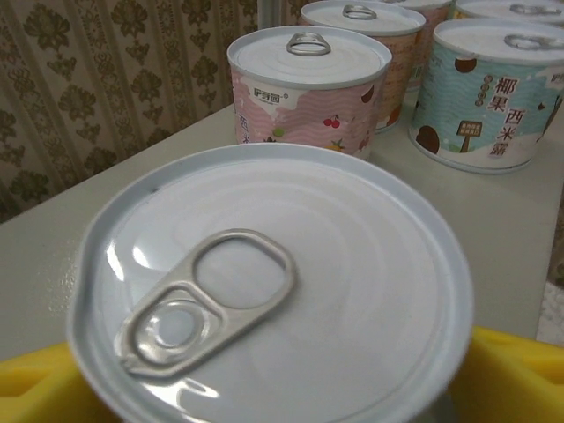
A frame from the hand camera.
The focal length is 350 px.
Tell me the distance between the camera and the point at column 74, row 233.
[A] 0.081 metres
[B] 0.152 metres
=> [B]
Tell me the distance between the camera and the point at column 539, row 19.
[A] 0.341 metres
[B] 0.212 metres
[C] 0.082 metres
[D] 0.131 metres
=> [B]
Tell me the distance between the camera and the point at column 195, row 359.
[A] 0.061 metres
[B] 0.142 metres
[C] 0.093 metres
[D] 0.040 metres
=> [A]
Tell me the distance between the camera and the point at column 146, row 183.
[A] 0.318 metres
[B] 0.169 metres
[C] 0.090 metres
[D] 0.599 metres
=> [C]
Tell me the distance between the camera and the point at column 195, row 85.
[A] 0.167 metres
[B] 1.779 metres
[C] 0.809 metres
[D] 0.368 metres
=> [C]
Tell me the distance between the camera and the point at column 89, row 332.
[A] 0.036 metres
[B] 0.067 metres
=> [B]
